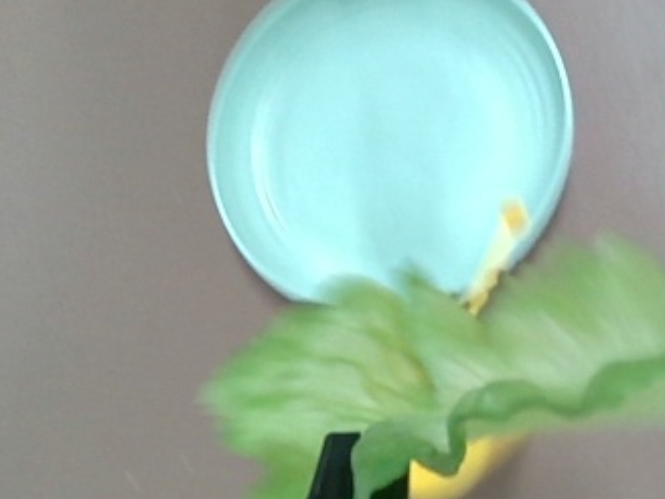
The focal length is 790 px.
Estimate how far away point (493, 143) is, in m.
0.42
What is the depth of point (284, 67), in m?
0.45
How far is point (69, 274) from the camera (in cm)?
46.8
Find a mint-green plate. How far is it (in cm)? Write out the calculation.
Location: (392, 98)
Edges: (209, 133), (569, 112)
Span in the image = sqrt((569 - 209)^2 + (133 - 112)^2) = 361 px
True span ≈ 19.8 cm
Depth = focal length * true span / span in the image = 790 * 19.8 / 361 = 43.3 cm
